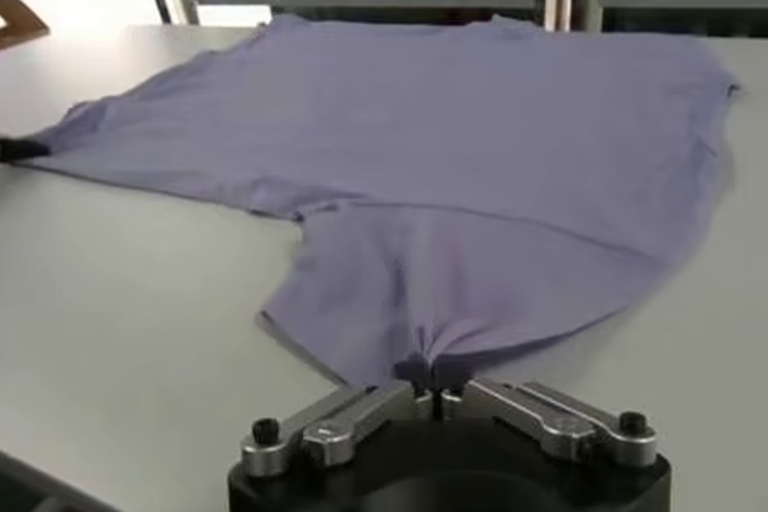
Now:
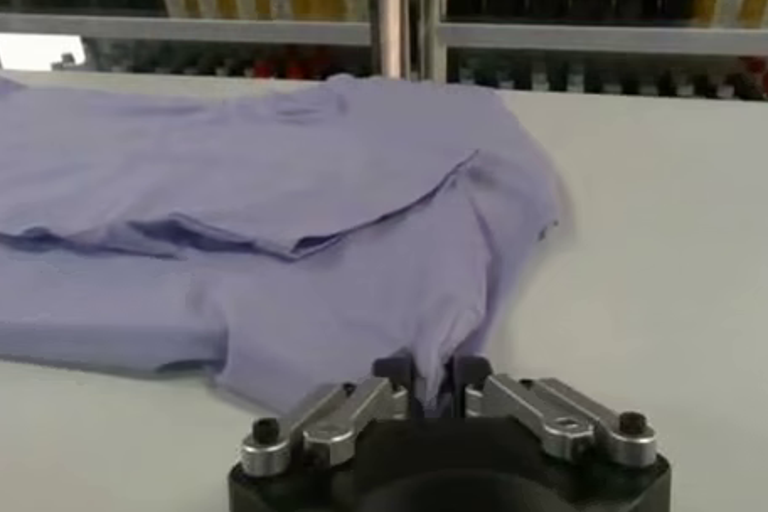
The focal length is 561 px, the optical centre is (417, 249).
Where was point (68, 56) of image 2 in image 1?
[262, 25]
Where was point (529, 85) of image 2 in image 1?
hidden
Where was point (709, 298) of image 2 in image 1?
out of view
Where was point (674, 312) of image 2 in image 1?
out of view
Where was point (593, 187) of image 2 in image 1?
[743, 112]
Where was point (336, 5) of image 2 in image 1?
out of view
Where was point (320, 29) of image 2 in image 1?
out of view
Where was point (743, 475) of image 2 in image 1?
out of view
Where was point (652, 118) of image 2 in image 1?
out of view
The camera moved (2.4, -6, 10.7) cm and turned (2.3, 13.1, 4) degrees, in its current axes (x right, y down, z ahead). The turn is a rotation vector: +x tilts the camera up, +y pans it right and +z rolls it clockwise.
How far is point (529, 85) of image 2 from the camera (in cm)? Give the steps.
In image 1: hidden, so can't triangulate
Depth ≈ 109.3 cm
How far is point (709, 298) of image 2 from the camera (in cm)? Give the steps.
In image 1: out of view, so can't triangulate
Depth ≈ 27.8 cm
